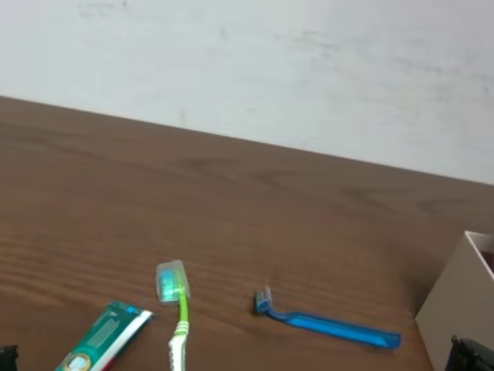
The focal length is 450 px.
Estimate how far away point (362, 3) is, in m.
0.520
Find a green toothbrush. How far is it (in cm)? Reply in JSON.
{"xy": [173, 290], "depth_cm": 33.4}
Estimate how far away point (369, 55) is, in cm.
55.1
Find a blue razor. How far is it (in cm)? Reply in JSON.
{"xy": [345, 330], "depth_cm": 33.4}
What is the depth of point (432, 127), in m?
0.597
